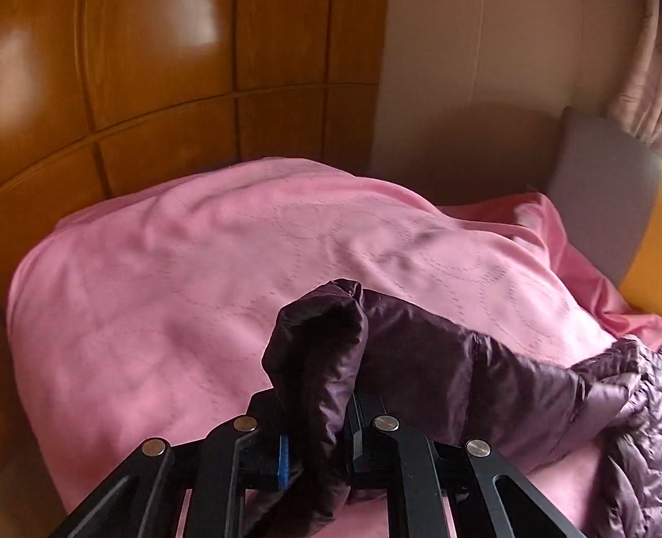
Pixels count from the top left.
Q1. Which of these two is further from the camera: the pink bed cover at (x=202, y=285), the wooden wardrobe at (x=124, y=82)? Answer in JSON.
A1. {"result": "wooden wardrobe"}

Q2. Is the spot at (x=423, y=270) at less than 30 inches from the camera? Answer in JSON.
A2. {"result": true}

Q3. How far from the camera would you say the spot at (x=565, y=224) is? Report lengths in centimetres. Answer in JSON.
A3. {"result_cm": 74.8}

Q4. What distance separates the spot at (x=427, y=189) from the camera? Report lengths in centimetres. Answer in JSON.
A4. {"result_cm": 136.7}

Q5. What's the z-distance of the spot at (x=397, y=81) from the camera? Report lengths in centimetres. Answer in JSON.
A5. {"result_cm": 122.1}

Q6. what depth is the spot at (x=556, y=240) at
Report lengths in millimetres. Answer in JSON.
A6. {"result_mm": 708}

